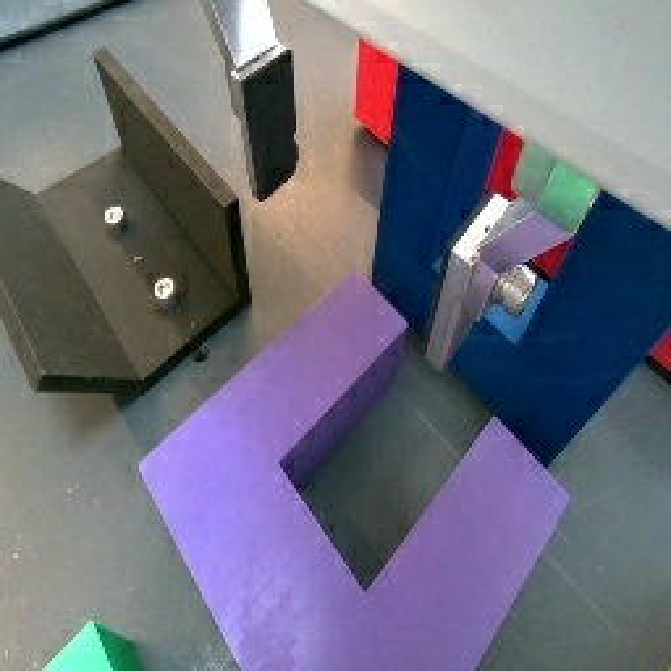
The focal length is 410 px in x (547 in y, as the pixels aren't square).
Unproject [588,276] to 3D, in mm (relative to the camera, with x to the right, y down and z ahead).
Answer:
(76, -13, 119)

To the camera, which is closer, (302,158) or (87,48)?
(302,158)

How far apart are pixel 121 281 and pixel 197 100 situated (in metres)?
0.13

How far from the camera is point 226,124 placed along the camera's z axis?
0.27m

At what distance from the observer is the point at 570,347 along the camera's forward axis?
13.3 cm

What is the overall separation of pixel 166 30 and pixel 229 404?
28.5 cm

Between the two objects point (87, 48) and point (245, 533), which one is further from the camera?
point (87, 48)

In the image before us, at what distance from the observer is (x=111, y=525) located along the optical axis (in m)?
0.15

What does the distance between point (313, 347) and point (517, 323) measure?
0.08 m

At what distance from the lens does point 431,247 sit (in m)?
0.16

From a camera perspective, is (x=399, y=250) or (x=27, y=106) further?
(x=27, y=106)

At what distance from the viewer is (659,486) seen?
0.541 feet

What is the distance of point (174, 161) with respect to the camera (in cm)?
18.0

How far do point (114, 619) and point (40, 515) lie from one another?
44 millimetres

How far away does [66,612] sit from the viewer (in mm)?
139

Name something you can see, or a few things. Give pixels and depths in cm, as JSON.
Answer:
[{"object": "fixture", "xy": [119, 239], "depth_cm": 20.8}]

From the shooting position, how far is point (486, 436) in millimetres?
140

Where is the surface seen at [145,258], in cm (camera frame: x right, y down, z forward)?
(-9.1, -2.9, 20.3)
